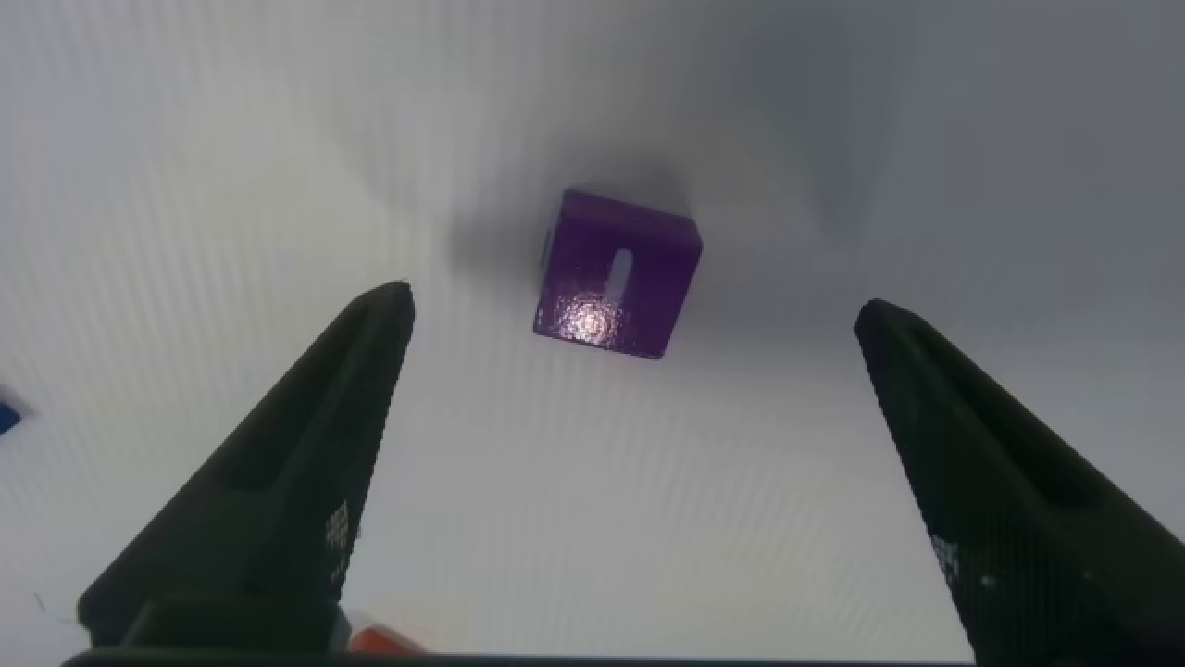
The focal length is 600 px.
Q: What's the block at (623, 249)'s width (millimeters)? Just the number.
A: 30
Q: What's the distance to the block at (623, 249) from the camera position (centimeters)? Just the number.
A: 12.1
